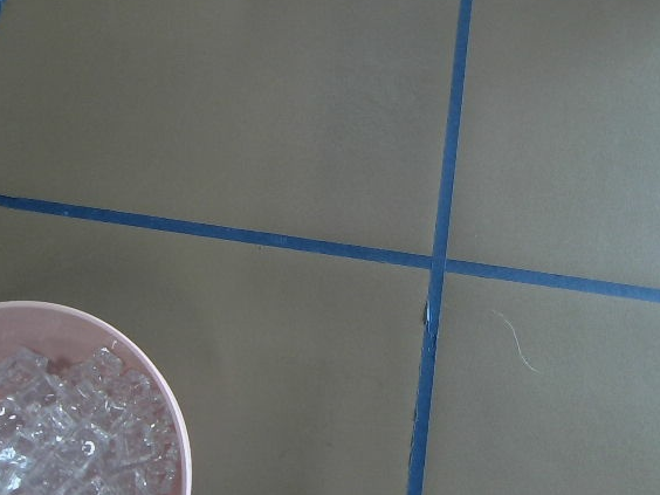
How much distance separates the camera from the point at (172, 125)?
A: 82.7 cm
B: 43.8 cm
B

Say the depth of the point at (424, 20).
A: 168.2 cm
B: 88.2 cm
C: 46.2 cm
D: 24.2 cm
C

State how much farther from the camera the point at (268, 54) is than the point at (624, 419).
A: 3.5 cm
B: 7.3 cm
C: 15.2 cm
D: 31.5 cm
B

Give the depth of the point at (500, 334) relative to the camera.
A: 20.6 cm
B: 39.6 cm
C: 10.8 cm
B

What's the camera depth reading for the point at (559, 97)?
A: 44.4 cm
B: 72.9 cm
A

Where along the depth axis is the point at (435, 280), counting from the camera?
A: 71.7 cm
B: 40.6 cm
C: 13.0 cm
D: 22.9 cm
B

